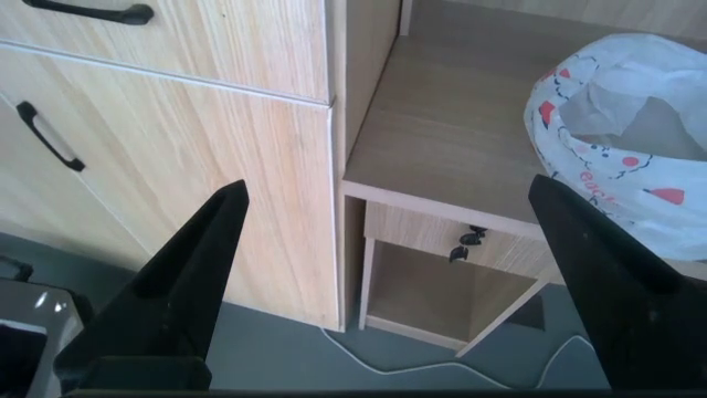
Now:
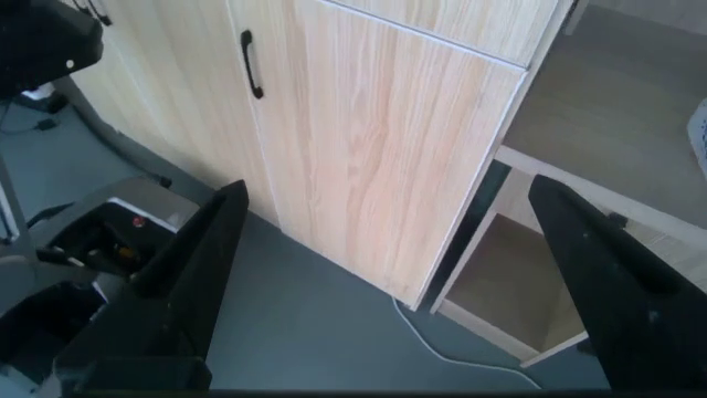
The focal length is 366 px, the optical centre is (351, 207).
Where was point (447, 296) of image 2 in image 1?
[369, 313]
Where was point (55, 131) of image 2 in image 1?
out of view
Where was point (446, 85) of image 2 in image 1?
[261, 132]
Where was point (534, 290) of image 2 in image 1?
[451, 280]
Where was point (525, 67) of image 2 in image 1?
[327, 104]
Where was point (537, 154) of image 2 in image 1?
[381, 183]
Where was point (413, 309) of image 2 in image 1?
[341, 330]
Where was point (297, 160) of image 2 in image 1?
[158, 223]
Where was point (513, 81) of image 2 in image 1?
[322, 119]
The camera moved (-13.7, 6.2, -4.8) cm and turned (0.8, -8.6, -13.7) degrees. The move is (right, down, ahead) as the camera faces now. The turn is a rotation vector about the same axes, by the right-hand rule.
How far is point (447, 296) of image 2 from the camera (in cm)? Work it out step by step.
Match in image 1: (369, 313)
Lens distortion: small
Corrected for the turn = (369, 313) rotated by (-0.8, 8.6, 13.7) degrees = (398, 328)
Shift in x = 398 - 447 = -49 px
Pixels from centre = 398 - 351 = 47 px
Depth = (focal length * move right - pixels from centre * move ahead) / shift = (366 * (-13.7) - 47 * (-4.8)) / (-49) = (-5014.2 - (-225.6)) / (-49) = -4788.6 / (-49) = 97.7 cm
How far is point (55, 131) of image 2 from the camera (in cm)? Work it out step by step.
Match in image 1: out of view, so can't triangulate
Estimated depth: about 145.2 cm
